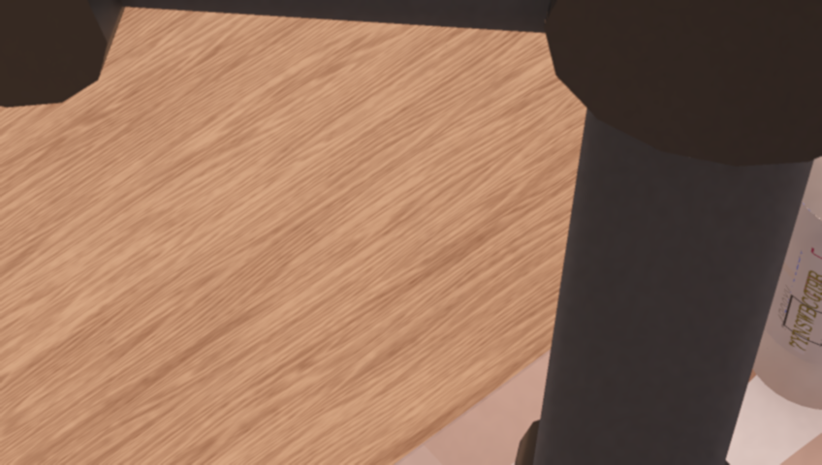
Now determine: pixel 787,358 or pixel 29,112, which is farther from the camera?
pixel 29,112
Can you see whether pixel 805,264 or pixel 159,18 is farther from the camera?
pixel 159,18
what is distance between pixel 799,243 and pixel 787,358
8.9 centimeters
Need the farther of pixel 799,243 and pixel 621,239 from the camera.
pixel 799,243
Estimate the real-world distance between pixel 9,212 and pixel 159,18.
22.3 centimeters
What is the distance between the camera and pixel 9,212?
198.8 centimeters
